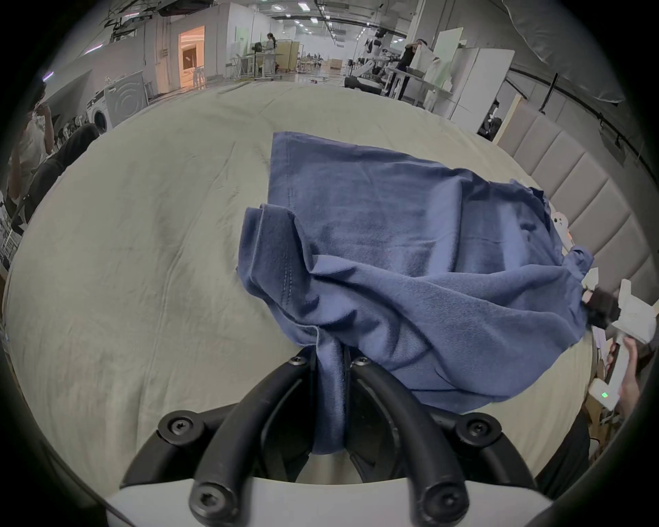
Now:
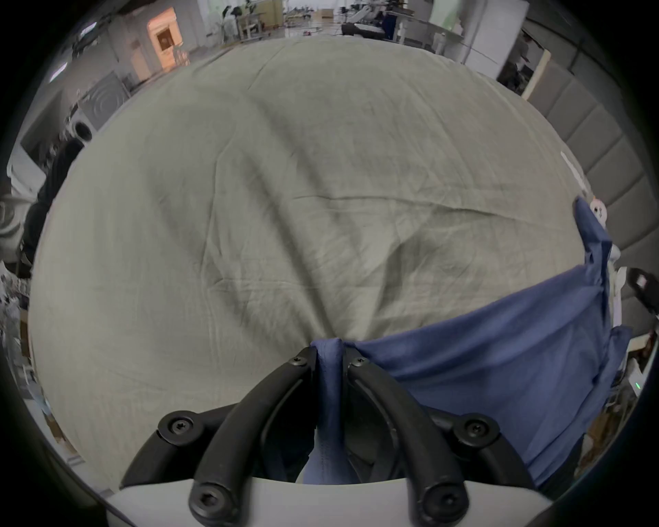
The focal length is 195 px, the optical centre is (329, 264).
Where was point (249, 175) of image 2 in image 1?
[256, 149]
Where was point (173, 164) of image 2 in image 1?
[205, 141]
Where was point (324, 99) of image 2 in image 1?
[309, 123]
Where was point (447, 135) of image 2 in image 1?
[391, 147]
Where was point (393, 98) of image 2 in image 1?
[357, 127]
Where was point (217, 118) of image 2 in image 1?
[238, 124]
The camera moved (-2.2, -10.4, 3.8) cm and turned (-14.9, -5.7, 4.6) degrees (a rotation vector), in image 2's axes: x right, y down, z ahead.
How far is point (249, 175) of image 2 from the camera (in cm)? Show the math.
In image 1: (256, 149)
Lens distortion: too large to triangulate
Estimated depth ~ 11.3 cm
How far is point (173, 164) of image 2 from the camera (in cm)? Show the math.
In image 1: (205, 141)
Lens distortion: too large to triangulate
Estimated depth ~ 11.9 cm
